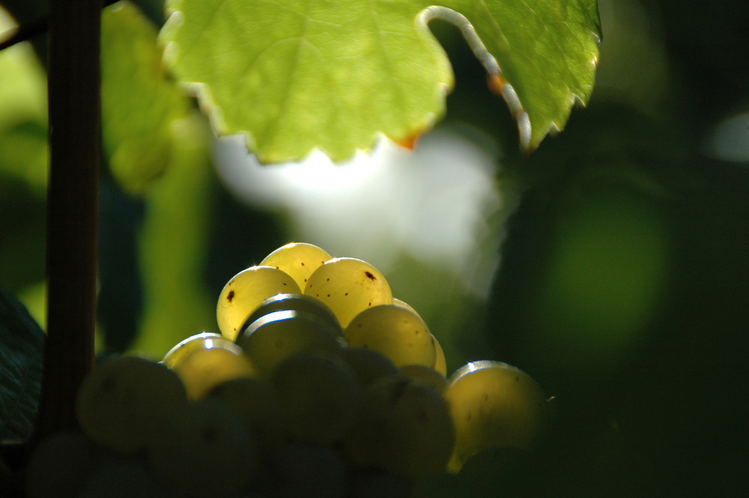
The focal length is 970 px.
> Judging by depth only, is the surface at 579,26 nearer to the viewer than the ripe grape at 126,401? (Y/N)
N.
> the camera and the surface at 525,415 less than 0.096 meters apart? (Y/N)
N.
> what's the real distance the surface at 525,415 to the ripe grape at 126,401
Approx. 0.055 meters.
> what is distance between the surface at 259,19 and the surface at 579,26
Approx. 0.058 meters.
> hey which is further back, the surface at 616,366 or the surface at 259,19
The surface at 259,19.
